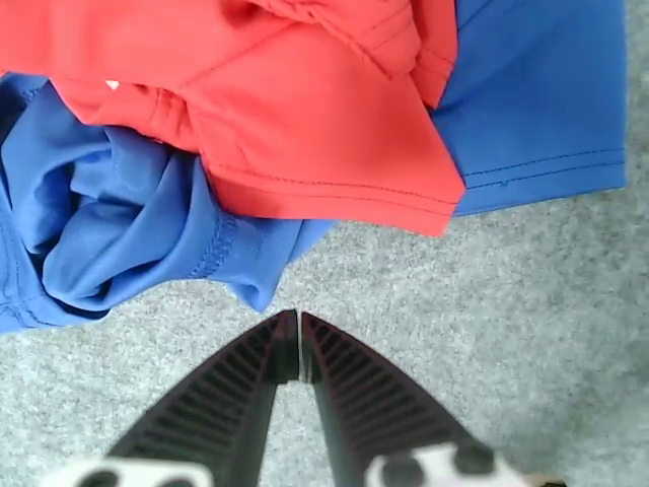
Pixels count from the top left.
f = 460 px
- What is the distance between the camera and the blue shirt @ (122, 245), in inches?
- I'd say 5.3 inches.
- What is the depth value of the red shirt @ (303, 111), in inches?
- I'd say 6.1 inches.
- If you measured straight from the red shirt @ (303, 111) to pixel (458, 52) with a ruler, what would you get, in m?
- They're about 0.068 meters apart.
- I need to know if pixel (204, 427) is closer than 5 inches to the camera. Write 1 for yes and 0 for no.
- 1
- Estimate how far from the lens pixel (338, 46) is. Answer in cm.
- 14.6 centimeters.
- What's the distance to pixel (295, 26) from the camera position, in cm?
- The camera is 14.4 centimeters from pixel (295, 26).
